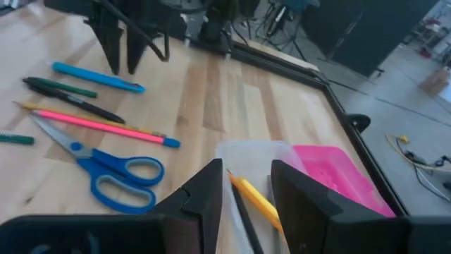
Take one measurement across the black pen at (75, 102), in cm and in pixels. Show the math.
True size ~ 14.1 cm
Opposite edges: (23, 81), (124, 122)
Size in pixels = sqrt((124 - 23)**2 + (122 - 81)**2) = 109 px
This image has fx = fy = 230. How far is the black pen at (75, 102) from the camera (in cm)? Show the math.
Distance = focal length * true size / size in pixels = 230 * 14.1 / 109 = 29.8 cm
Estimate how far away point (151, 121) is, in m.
0.348
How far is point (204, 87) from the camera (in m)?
0.466
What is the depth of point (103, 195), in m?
0.239
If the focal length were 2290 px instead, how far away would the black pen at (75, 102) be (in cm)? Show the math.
Distance = focal length * true size / size in pixels = 2290 * 14.1 / 109 = 296.2 cm
